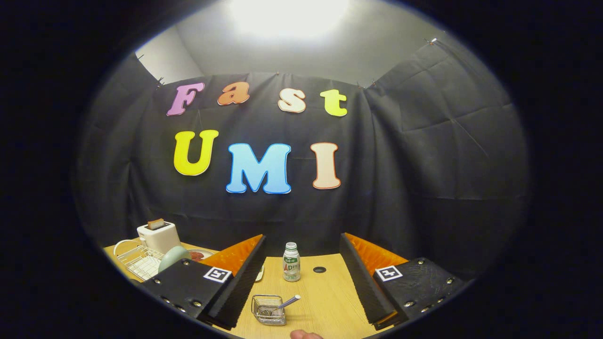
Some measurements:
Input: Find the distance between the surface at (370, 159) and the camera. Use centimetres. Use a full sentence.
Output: From where the picture was taken, the surface at (370, 159) is about 87.7 cm away.
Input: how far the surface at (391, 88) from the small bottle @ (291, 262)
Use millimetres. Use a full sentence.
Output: As the crow flies, the surface at (391, 88) to the small bottle @ (291, 262) is 1196 mm.
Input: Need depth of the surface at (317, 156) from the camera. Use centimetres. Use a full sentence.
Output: In camera coordinates, the surface at (317, 156) has a depth of 85.8 cm.
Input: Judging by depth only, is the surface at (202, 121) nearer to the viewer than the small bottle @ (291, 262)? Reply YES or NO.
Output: NO
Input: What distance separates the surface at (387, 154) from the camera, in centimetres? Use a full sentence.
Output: The range from the camera to the surface at (387, 154) is 81.0 cm.
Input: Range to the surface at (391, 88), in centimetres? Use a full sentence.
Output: The camera sees the surface at (391, 88) at a depth of 74.3 cm.
